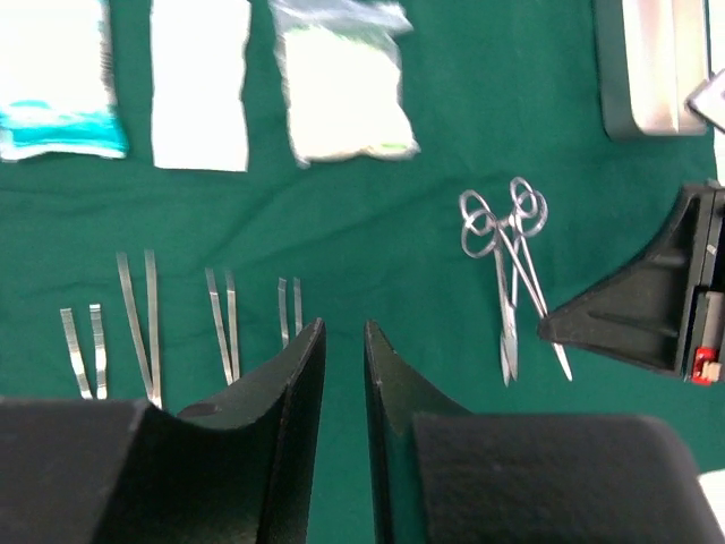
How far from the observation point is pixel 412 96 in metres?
0.326

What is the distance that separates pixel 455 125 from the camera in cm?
33.7

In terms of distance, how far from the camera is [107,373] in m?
0.270

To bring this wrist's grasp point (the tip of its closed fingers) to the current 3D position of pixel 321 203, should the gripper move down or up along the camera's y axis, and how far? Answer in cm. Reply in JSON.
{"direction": "up", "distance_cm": 6.7}

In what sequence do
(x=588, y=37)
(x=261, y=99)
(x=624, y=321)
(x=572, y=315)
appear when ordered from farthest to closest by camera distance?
(x=588, y=37) → (x=261, y=99) → (x=572, y=315) → (x=624, y=321)

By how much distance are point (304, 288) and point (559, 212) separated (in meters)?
0.221

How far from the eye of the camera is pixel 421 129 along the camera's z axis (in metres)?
0.329

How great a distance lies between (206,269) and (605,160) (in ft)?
1.109

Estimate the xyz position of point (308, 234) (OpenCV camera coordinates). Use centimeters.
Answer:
(-3.6, -2.8, 30.6)

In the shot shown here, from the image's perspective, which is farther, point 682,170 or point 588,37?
point 682,170

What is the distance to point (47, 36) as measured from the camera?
0.799ft

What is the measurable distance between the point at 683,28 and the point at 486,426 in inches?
20.02

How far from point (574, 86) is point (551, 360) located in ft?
0.756

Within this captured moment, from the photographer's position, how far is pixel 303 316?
0.306m

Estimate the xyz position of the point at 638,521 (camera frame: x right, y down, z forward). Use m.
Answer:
(0.018, 0.016, 0.029)

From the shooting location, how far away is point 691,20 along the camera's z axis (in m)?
0.386

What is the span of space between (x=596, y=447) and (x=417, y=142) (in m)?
0.317

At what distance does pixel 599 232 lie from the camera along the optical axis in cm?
38.0

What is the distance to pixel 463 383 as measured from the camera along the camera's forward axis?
34.4 centimetres

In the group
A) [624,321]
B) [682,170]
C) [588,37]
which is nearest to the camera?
[624,321]

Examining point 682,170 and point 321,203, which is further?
point 682,170

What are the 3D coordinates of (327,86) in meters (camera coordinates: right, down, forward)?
(-0.022, -0.124, 0.290)

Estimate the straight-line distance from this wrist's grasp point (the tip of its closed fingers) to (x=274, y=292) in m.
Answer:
0.159

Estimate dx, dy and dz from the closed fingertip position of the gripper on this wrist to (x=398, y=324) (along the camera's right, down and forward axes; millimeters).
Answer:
(33, 19, 177)

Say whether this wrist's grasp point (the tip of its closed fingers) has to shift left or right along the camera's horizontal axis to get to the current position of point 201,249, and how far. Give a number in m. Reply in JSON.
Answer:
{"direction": "left", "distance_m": 0.097}

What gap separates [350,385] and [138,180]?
195 millimetres

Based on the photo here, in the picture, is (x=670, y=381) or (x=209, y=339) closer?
(x=209, y=339)
